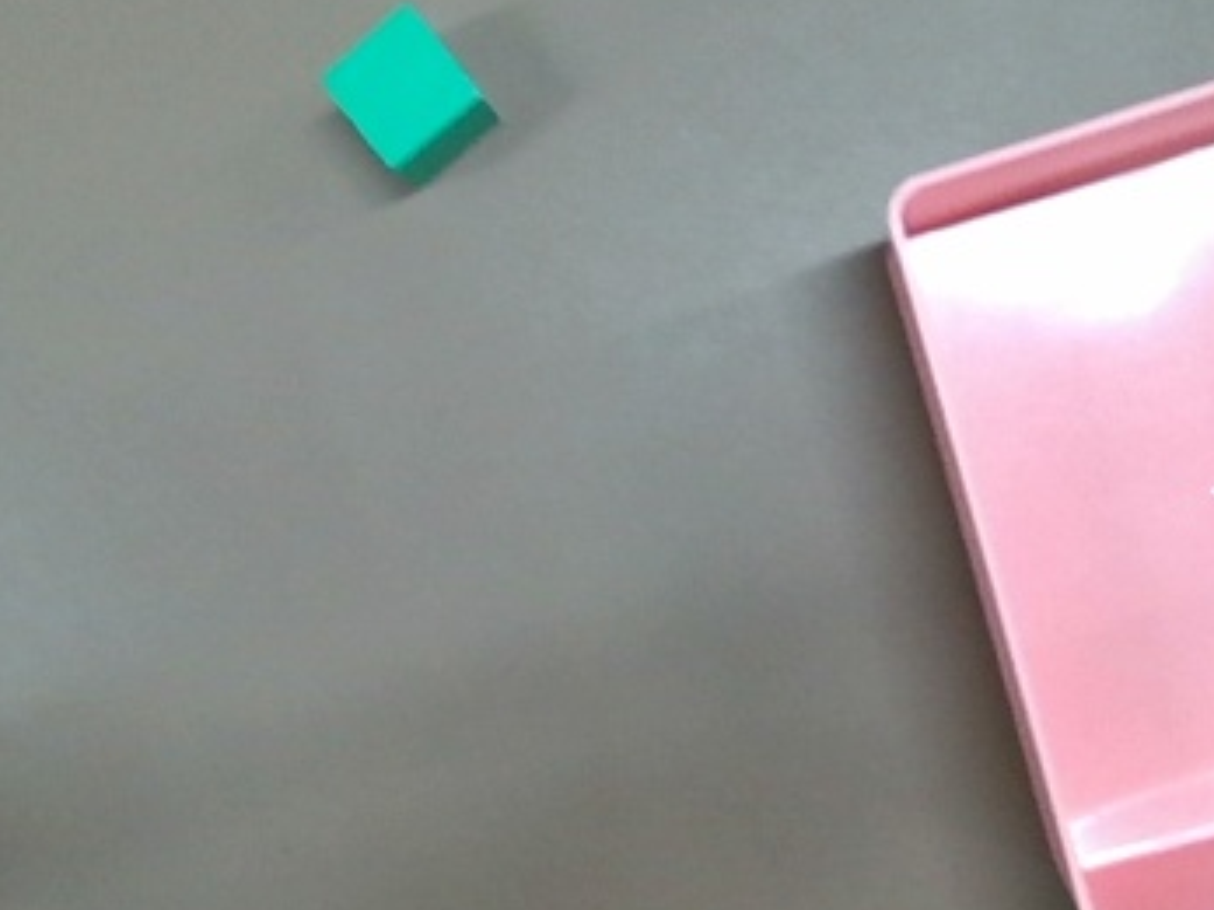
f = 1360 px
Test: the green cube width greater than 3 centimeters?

Yep.

